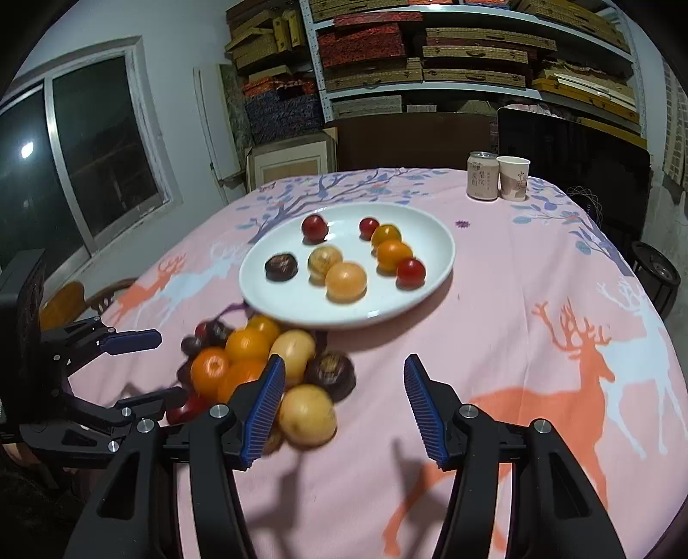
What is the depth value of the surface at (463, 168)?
115.0 centimetres

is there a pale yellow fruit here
Yes

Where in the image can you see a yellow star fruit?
Not visible

